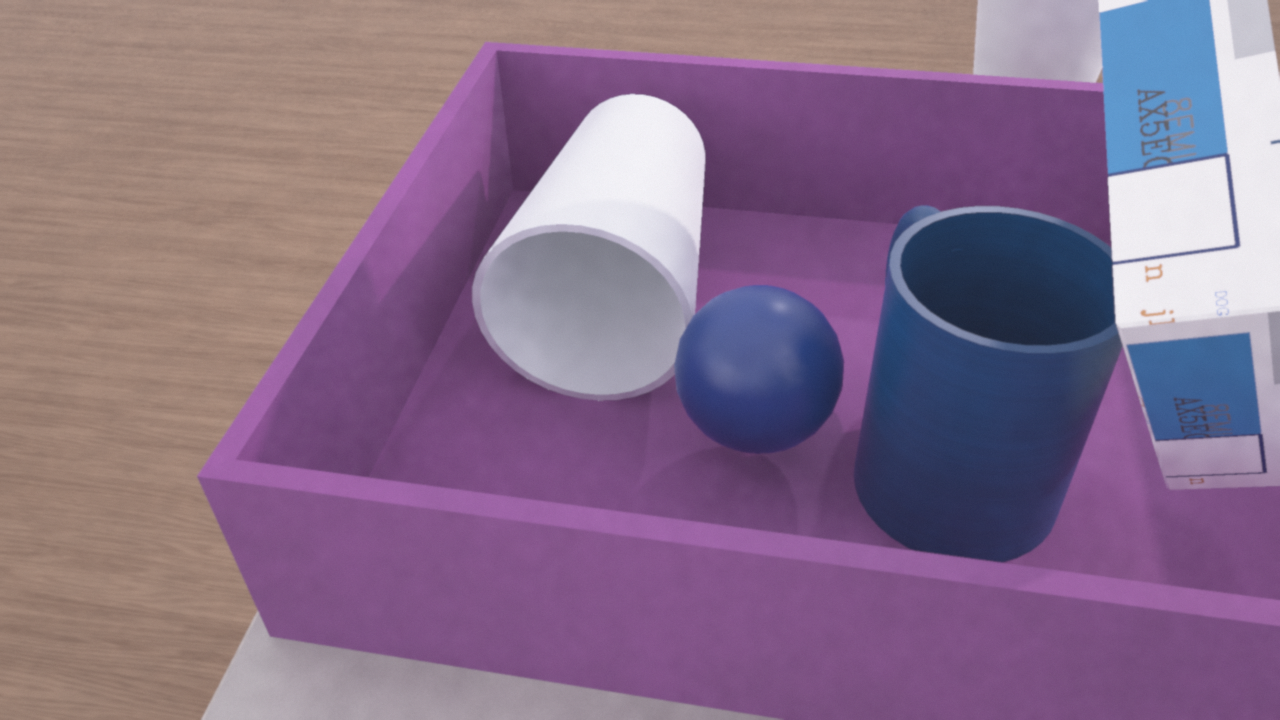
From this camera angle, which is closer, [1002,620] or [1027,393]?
[1002,620]

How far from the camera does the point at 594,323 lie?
422mm

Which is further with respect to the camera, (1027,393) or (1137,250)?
(1027,393)

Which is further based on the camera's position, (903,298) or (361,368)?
(361,368)

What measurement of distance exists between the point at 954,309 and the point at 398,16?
9.150 feet

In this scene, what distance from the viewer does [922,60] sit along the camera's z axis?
2616mm

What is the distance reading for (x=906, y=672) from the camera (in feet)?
0.908

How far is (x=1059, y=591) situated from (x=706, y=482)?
14.4 cm

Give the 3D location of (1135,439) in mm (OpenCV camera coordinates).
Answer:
(178, 29, 379)

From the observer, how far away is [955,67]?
101.77 inches

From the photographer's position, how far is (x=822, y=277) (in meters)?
0.453

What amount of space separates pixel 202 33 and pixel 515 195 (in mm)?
2687

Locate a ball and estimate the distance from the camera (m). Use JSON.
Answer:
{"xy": [759, 369], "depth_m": 0.326}

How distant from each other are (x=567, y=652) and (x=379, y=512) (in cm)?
7.0

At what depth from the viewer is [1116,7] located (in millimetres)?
276

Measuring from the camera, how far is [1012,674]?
26.9 centimetres

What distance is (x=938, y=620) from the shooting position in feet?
0.852

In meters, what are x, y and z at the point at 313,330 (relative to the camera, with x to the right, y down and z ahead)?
(-0.100, -0.009, 0.322)
